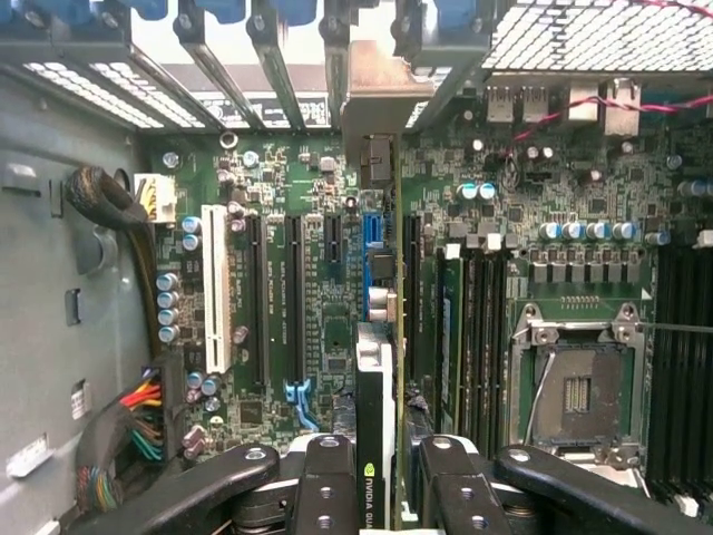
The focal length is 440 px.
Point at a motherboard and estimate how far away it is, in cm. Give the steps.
Pixel: (533, 236)
Edge pixels: (165, 286), (656, 281)
Apparent span = √((656 - 165)² + (286 - 281)²) = 491 px
Physical span ≈ 26.6 cm
Distance from the camera = focal length · physical span / apparent span = 440 · 26.6 / 491 = 23.8 cm
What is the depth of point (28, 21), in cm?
11.8
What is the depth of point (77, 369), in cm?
17.8
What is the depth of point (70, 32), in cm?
12.0
